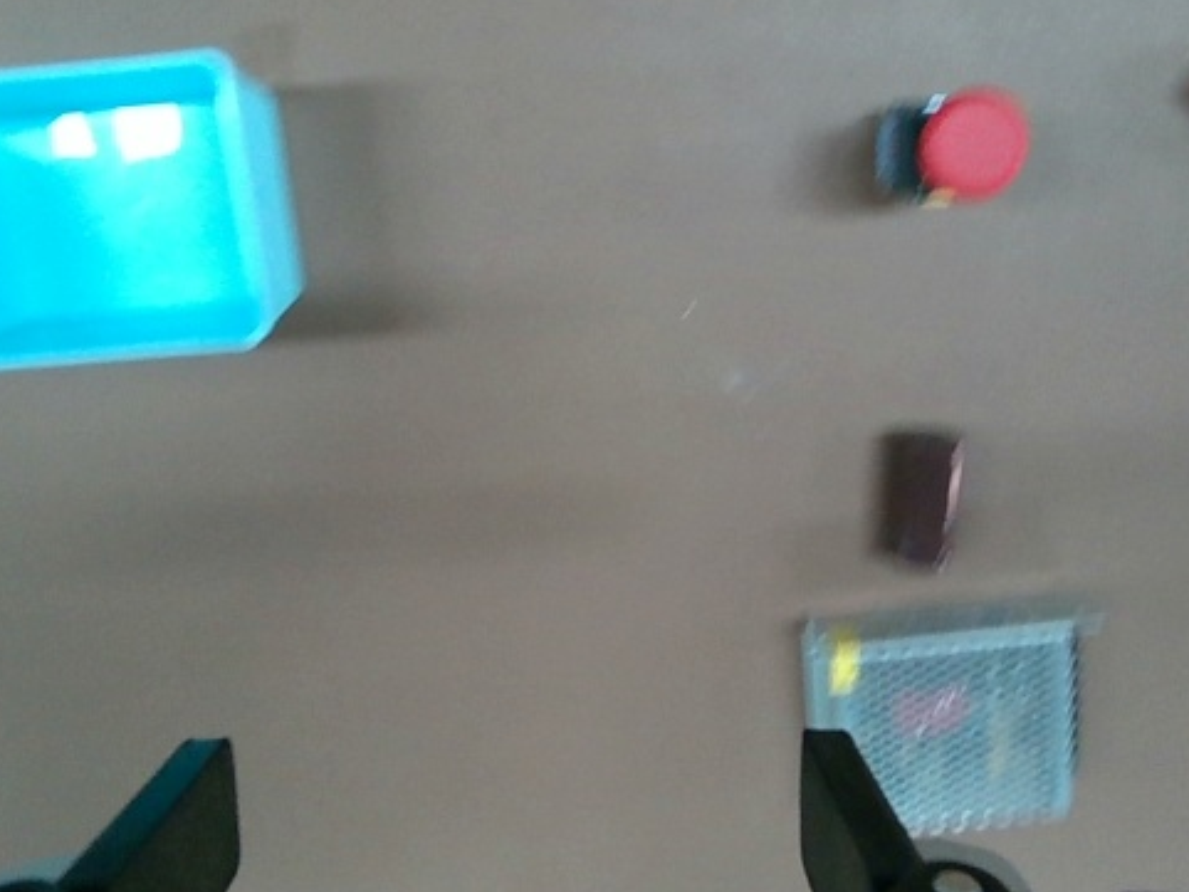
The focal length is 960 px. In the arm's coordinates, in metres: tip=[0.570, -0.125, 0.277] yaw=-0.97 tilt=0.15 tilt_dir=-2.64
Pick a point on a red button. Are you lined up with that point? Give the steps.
Red button: pixel (975, 142)
Going straight down, the gripper lands at: (569, 380)
Gap right in the image ≈ 0.151 m
Gap up in the image ≈ 0.102 m
Image right, in the arm's axes = (cos(yaw), sin(yaw)) = (cos(-0.97), sin(-0.97)) = (0.565, -0.825)
Image up, in the arm's axes = (-sin(yaw), cos(yaw)) = (0.825, 0.565)
Move = gap right · image right + gap up · image up = 0.151 · (0.565, -0.825) + 0.102 · (0.825, 0.565) = (0.169, -0.067) m
Target = tip + move = (0.570, -0.125) + (0.169, -0.067) = (0.739, -0.192) m
Length of the move = √(0.169² + (-0.067)²) = 0.182 m
Lined up (within 0.02 m)? 0.182 ≥ 0.02, so no
